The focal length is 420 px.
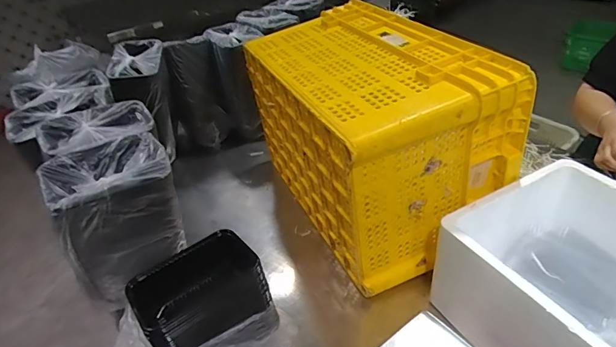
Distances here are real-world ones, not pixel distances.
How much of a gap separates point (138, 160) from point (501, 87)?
59.3 cm

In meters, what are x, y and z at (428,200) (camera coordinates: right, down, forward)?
(0.209, 0.047, 0.729)

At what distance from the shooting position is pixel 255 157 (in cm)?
125.9

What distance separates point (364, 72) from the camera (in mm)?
749

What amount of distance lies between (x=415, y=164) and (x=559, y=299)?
0.358 meters

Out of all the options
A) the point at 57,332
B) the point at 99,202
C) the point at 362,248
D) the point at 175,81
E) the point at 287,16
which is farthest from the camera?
the point at 57,332

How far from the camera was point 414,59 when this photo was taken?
0.746 m

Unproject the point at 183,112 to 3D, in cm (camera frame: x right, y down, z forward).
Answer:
(-36.3, -17.7, 121.0)

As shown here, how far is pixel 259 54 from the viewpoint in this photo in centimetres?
91.0

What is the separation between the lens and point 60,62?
101.7 cm

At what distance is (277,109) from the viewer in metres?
0.909

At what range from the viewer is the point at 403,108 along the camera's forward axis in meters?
0.636

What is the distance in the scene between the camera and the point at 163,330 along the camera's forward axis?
55.7 cm

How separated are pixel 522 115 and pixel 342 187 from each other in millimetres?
310

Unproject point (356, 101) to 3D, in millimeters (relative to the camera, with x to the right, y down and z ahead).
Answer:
(78, -115, 669)

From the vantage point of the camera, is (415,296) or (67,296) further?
(67,296)

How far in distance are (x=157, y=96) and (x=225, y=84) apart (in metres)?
0.214

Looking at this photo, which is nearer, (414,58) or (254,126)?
(414,58)

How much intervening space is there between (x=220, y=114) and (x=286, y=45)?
428 mm

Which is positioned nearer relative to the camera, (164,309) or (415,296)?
(164,309)

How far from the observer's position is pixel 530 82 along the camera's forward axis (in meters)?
0.634

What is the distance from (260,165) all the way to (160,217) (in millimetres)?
556

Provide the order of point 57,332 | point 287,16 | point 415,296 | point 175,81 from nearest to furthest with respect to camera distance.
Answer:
point 415,296 < point 175,81 < point 287,16 < point 57,332
